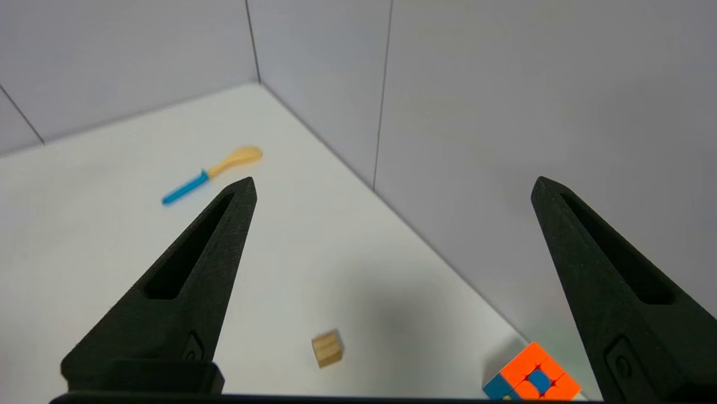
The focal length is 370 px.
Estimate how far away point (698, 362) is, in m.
0.065
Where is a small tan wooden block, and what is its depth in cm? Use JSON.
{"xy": [326, 348], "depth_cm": 41.4}
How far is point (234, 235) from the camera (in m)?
0.108
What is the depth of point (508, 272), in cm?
41.5
